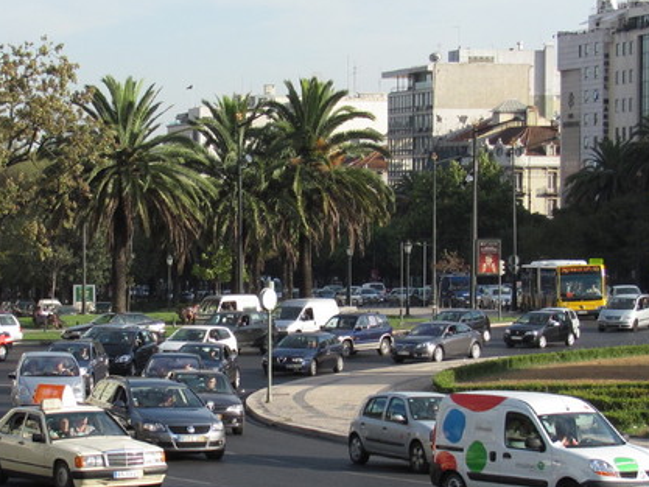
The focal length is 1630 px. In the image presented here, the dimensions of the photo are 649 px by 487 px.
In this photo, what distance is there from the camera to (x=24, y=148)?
75258 mm

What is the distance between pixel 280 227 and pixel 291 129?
474 centimetres

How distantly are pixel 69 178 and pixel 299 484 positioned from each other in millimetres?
44395

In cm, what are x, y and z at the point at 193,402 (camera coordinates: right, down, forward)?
(-252, 307, 3125)

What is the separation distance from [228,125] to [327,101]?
481 centimetres

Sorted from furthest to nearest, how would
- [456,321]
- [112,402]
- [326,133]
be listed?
[326,133], [456,321], [112,402]

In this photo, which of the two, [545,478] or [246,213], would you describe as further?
[246,213]

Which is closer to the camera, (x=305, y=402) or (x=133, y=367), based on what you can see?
(x=305, y=402)

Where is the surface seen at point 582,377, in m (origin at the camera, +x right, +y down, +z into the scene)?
(6.83, 3.56, 43.51)

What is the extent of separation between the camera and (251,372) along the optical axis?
183ft

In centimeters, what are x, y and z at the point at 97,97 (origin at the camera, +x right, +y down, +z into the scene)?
(-1002, -646, 7163)

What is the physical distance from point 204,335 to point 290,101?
25.6 meters

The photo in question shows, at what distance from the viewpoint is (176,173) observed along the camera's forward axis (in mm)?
70689

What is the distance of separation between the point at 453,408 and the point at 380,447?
5.53 metres

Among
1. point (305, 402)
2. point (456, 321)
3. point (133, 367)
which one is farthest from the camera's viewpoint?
point (456, 321)

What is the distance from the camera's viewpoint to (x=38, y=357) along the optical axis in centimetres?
4047

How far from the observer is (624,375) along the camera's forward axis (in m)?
43.9

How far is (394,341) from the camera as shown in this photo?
59403 millimetres

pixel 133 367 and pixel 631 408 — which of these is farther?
pixel 133 367

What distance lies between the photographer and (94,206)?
69.7 m

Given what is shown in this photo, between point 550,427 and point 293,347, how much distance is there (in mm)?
31397

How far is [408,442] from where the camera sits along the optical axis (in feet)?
97.1

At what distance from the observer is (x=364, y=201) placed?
7686 centimetres
